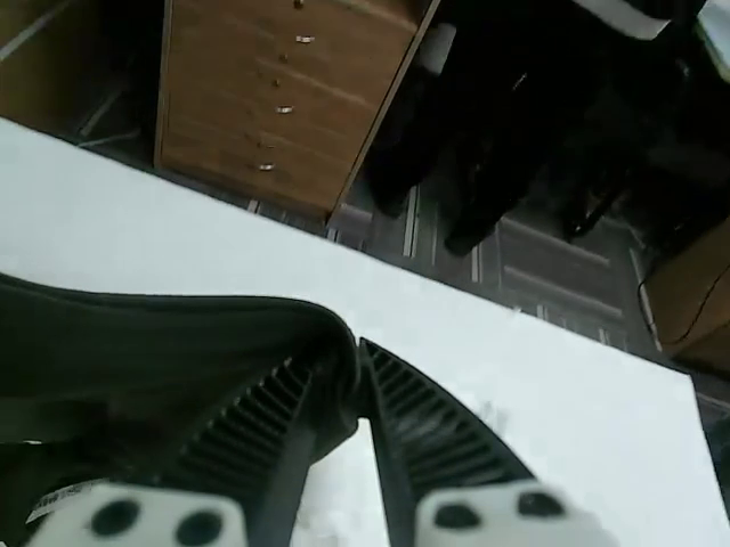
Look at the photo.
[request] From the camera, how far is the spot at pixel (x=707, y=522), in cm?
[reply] 45.6 centimeters, roughly.
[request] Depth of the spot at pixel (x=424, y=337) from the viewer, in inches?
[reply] I'd estimate 18.4 inches.
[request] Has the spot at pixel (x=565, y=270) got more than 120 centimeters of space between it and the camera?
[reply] Yes.
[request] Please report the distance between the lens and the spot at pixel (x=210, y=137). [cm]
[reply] Roughly 135.4 centimeters from the viewpoint.
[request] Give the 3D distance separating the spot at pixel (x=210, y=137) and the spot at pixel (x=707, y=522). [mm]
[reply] Looks like 1296 millimeters.
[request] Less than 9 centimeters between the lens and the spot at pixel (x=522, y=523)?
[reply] Yes.
